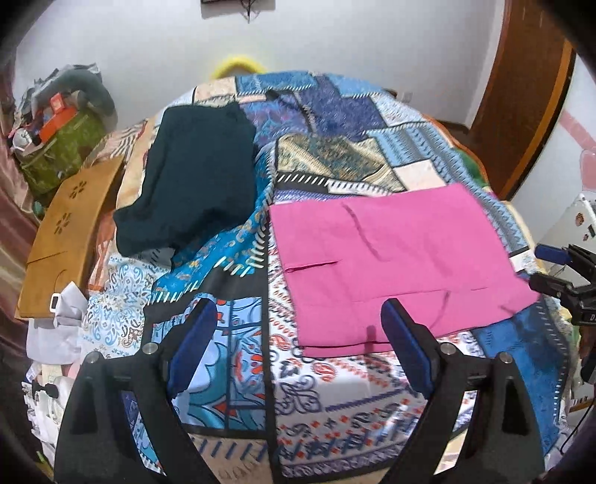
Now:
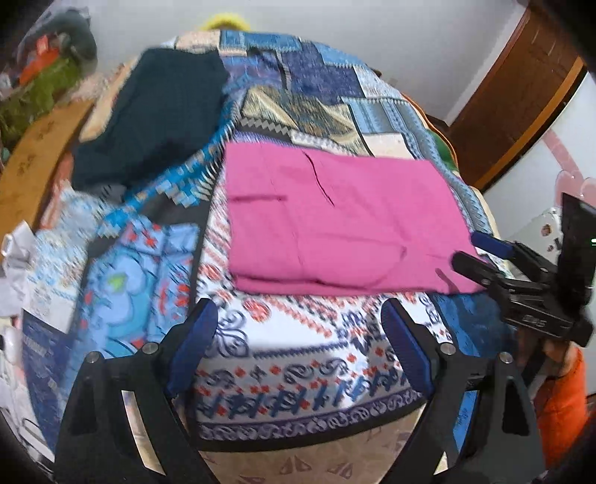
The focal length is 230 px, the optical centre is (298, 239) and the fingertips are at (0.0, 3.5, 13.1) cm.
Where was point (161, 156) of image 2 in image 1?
[205, 220]
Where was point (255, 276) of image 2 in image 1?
[322, 344]
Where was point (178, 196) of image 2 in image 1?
[235, 269]
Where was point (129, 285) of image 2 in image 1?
[204, 357]
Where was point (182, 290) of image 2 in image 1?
[256, 360]
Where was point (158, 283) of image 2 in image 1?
[233, 355]
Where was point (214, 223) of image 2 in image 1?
[274, 294]
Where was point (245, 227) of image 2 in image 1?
[305, 297]
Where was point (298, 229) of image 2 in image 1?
[352, 291]
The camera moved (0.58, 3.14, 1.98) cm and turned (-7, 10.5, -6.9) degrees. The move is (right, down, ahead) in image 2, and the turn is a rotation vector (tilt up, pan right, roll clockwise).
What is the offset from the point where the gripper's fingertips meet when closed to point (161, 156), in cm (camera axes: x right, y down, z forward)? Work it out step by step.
In image 1: (205, 220)
Lens distortion: too large to triangulate
Depth ≈ 23.2 cm
Right of the camera ≈ -17.0 cm
Down from the camera ≈ -10.3 cm
From the fingertips = (right, down, depth) - fingertips = (-17.0, -10.3, 23.2) - (0.0, 3.5, 13.1) = (-17.0, -13.8, 10.1) cm
Between the fingers? no
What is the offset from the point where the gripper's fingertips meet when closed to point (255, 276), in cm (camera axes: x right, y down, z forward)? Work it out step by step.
In image 1: (322, 344)
Lens distortion: too large to triangulate
Depth ≈ 13.3 cm
Right of the camera = (x - centre x) × depth / focal length = (255 - 298) × 13.3 / 230 = -2.5 cm
Down from the camera = (y - centre y) × depth / focal length = (276 - 239) × 13.3 / 230 = 2.1 cm
From the fingertips = (right, down, depth) - fingertips = (-2.5, 2.1, 13.3) - (0.0, 3.5, 13.1) = (-2.5, -1.4, 0.2) cm
Between the fingers? maybe
